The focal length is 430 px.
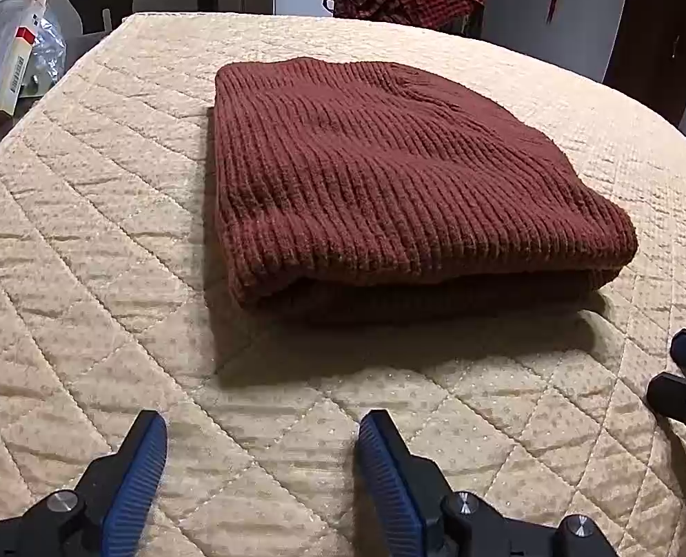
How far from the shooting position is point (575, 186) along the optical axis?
0.572 feet

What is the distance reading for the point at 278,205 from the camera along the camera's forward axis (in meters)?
0.141

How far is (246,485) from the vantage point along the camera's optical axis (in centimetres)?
10.6

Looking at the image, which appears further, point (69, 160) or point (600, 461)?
point (69, 160)

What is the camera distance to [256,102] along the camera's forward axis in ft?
0.637

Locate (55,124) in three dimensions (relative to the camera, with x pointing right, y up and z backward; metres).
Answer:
(-0.196, 0.115, -0.236)

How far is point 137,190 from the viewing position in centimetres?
19.0

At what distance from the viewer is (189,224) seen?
7.00 inches

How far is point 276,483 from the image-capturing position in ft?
0.356

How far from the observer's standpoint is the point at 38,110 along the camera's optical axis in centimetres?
24.9

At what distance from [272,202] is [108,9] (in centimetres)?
69.7

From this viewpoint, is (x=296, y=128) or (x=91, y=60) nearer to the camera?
(x=296, y=128)

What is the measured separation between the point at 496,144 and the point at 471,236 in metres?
0.078

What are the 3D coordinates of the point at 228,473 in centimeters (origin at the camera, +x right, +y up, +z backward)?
(-3.1, -5.5, -10.8)

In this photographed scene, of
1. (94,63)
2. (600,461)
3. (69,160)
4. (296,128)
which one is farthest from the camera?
(94,63)

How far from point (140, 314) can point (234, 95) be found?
13.3 cm

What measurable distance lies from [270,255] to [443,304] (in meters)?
0.068
